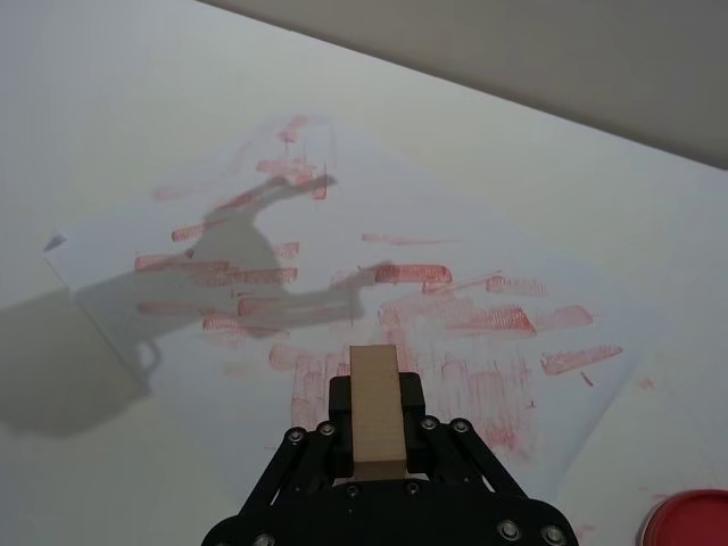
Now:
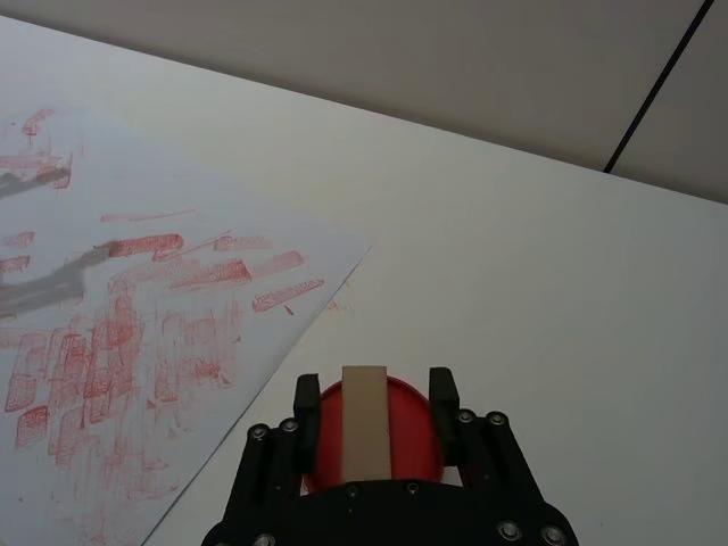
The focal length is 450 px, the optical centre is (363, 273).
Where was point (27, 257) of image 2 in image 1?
[295, 270]
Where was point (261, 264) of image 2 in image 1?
[543, 316]
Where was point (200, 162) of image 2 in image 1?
[460, 186]
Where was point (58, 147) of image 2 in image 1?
[314, 155]
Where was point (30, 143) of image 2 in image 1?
[286, 150]
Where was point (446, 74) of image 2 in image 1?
out of view
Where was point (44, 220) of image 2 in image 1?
[307, 231]
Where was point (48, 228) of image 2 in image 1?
[311, 240]
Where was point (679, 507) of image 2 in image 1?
out of view
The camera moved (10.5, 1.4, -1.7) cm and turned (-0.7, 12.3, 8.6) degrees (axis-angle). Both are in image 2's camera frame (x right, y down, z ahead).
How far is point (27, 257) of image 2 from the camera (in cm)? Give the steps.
Match in image 1: (295, 270)
Lens distortion: small
With the camera's turn undone = (295, 270) rotated by (0.7, -12.3, -8.6) degrees = (192, 283)
Disparity in x = 192 - 27 = 165 px
Pixels from centre = 192 - 363 = -171 px
Depth = (focal length * move right - pixels from centre * move ahead) / disparity = (450 * 10.5 - (-171) * (-1.7)) / 165 = (4725 - 290.7) / 165 = 4434.3 / 165 = 26.9 cm
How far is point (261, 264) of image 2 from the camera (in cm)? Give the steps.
Match in image 1: (543, 316)
Lens distortion: small
With the camera's turn undone = (543, 316) rotated by (0.7, -12.3, -8.6) degrees = (442, 289)
Disparity in x = 442 - 261 = 181 px
Pixels from centre = 442 - 363 = 79 px
Depth = (focal length * move right - pixels from centre * move ahead) / disparity = (450 * 10.5 - 79 * (-1.7)) / 181 = (4725 - (-134.3)) / 181 = 4859.3 / 181 = 26.8 cm
